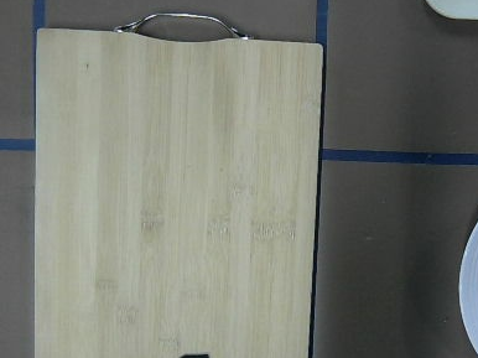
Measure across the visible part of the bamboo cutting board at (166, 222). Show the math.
Actual span ≈ 24.6 cm
Opposite edges: (37, 218), (314, 227)
Span in the image = √((314 - 37)² + (227 - 218)²) = 277 px
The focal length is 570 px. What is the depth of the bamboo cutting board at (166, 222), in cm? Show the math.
Depth = focal length · actual span / span in the image = 570 · 24.6 / 277 = 50.6 cm
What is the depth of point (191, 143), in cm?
50.3
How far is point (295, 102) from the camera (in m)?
0.502
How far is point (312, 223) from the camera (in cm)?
51.3
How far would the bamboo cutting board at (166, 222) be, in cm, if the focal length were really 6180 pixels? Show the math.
Depth = focal length · actual span / span in the image = 6180 · 24.6 / 277 = 548.8 cm
